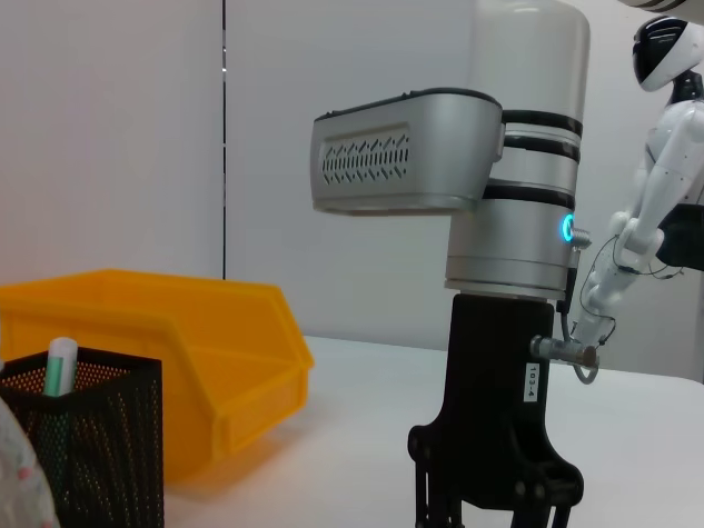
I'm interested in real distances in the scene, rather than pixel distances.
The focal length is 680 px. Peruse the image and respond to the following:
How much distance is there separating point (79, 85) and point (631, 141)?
2.111 m

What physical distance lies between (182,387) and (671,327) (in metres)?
2.270

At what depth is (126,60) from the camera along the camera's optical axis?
701 millimetres

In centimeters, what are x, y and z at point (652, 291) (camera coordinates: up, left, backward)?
(-9.6, -103.1, -236.0)

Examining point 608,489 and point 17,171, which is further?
point 17,171

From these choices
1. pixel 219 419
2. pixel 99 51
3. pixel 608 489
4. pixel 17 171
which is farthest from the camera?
pixel 99 51

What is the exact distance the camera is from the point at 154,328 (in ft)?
1.421

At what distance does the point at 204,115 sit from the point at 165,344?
47.9cm

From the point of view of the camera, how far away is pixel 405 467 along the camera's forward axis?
0.500 metres

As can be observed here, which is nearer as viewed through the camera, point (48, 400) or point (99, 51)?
point (48, 400)

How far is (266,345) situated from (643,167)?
1.753m

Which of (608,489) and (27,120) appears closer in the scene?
(608,489)

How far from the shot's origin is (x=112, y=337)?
1.485 ft

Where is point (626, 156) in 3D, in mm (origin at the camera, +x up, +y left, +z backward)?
(372, -944, -2363)

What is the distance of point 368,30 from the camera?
0.823m

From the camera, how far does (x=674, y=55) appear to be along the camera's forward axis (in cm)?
182.3

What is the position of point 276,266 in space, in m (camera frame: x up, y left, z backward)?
(-0.003, 0.100, -0.897)

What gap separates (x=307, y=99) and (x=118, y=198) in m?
0.275

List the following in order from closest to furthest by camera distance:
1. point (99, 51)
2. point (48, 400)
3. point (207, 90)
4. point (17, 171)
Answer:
1. point (48, 400)
2. point (17, 171)
3. point (99, 51)
4. point (207, 90)

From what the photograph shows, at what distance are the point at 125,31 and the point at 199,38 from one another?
0.458 feet

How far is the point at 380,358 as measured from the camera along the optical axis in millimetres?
793

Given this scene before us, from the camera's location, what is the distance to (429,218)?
0.838 metres

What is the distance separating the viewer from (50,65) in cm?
60.9
